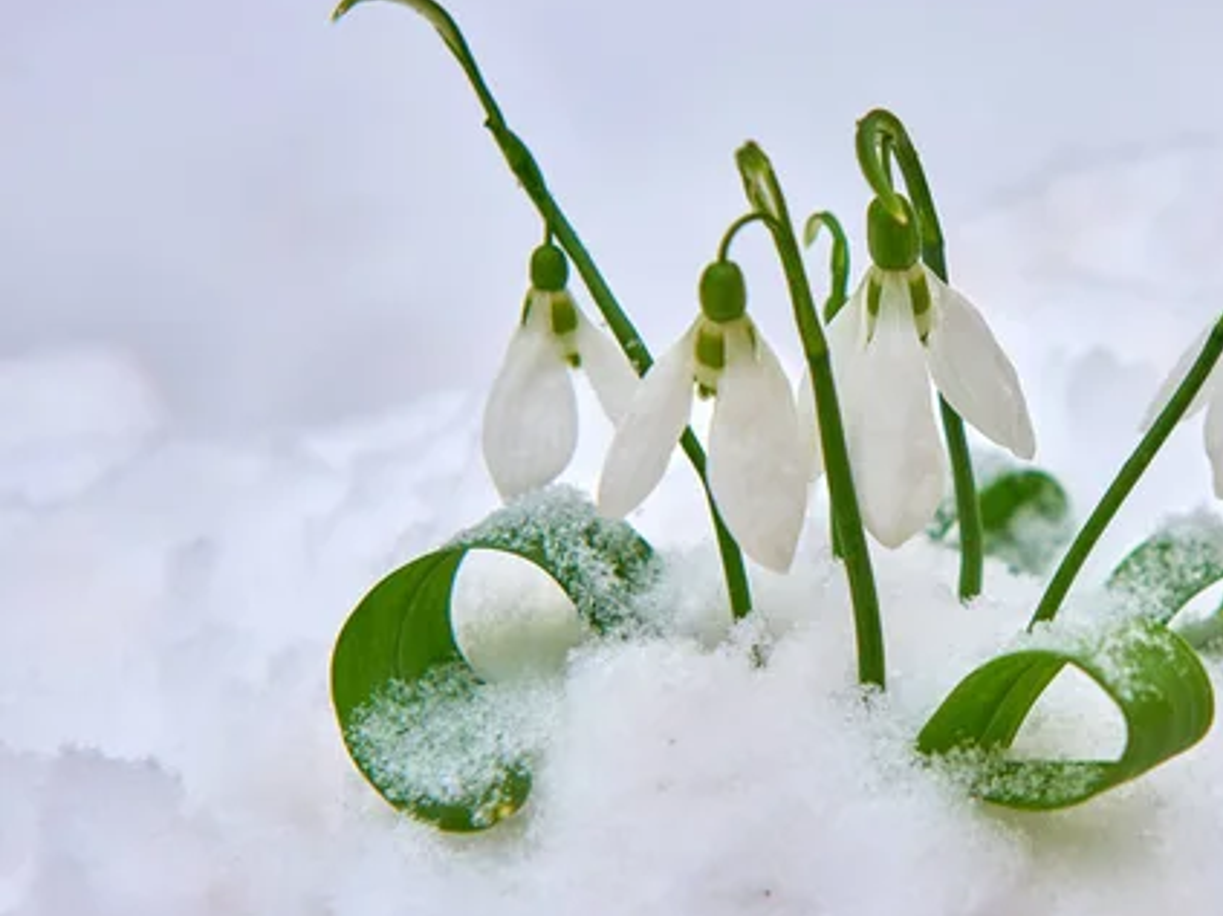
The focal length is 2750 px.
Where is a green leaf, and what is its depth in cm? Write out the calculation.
Position in the image: (440, 692)
Endpoints: (374, 787), (594, 510)
Size in pixels = sqrt((594 - 374)^2 + (787 - 510)^2) = 354 px
True size: about 3.0 cm
Distance from the camera = focal length * true size / size in pixels = 2750 * 3.0 / 354 = 23.3 cm
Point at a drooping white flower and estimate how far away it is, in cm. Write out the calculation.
Position in the image: (903, 382)
Endpoints: (906, 223), (920, 530)
Size in pixels = sqrt((920 - 906)^2 + (530 - 223)^2) = 307 px
True size: about 2.4 cm
Distance from the camera = focal length * true size / size in pixels = 2750 * 2.4 / 307 = 21.5 cm
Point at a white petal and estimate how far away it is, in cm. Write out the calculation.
Position in the image: (894, 426)
Endpoints: (889, 278), (900, 544)
Size in pixels = sqrt((900 - 889)^2 + (544 - 278)^2) = 266 px
True size: about 2.1 cm
Distance from the camera = focal length * true size / size in pixels = 2750 * 2.1 / 266 = 21.7 cm
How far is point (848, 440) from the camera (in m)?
0.220
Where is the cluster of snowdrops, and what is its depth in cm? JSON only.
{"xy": [863, 460], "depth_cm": 21.9}
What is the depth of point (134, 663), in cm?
27.4
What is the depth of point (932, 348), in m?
0.224
